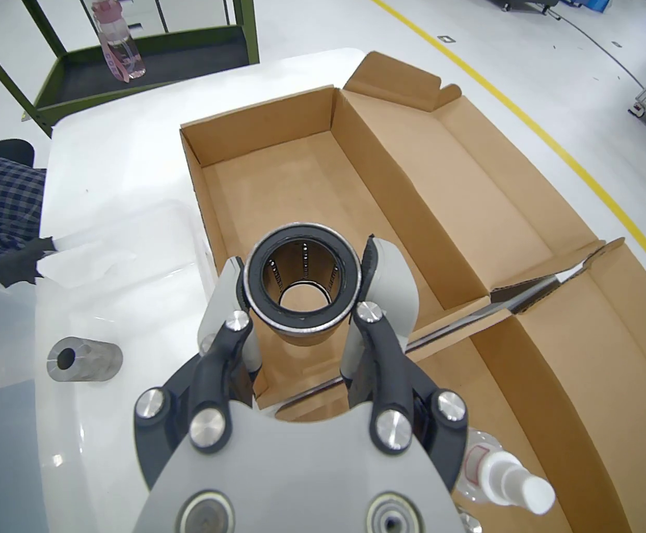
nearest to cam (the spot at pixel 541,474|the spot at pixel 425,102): The spot at pixel 541,474
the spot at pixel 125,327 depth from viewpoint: 25 centimeters
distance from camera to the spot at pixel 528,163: 36 centimeters
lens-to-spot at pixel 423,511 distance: 5 centimeters
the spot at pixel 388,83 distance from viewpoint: 34 centimeters
